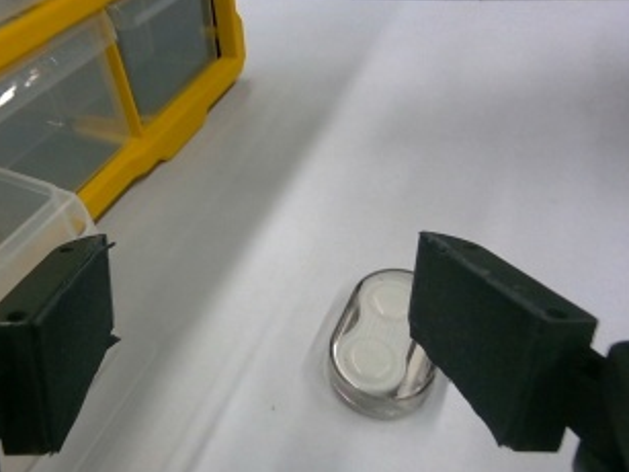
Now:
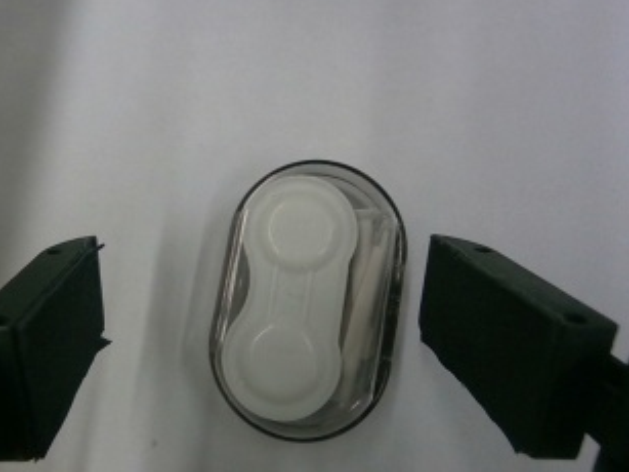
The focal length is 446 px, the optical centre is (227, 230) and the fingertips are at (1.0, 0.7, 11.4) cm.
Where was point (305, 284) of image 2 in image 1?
[391, 327]
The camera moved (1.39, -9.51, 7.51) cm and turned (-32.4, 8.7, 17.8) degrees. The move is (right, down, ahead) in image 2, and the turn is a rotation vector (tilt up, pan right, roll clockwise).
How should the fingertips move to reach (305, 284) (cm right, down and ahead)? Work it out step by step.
In image 1: (391, 327)
Lens distortion: small
Corrected for the turn = (391, 327) rotated by (32.4, -8.7, -17.8) degrees = (307, 24)
Parallax in y = 24 - 284 = -260 px
Pixels from centre = 24 - 230 = -206 px
Depth = (focal length * move down - pixels from centre * move ahead) / parallax = (446 * (-9.51) - (-206) * 7.51) / (-260) = (-4241.46 - (-1547.06)) / (-260) = -2694.4 / (-260) = 10.4 cm
Right of the camera = (x - centre x) * depth / focal length = (305 - 227) * 10.4 / 446 = 1.8 cm
Down from the camera = (y - centre y) * depth / focal length = (284 - 230) * 10.4 / 446 = 1.3 cm
Offset = (right, down, depth) - fingertips = (1.8, 1.3, 10.4) - (1.0, 0.7, 11.4) = (0.8, 0.6, -1.0) cm
If I closed now, would that point be between the fingertips? yes
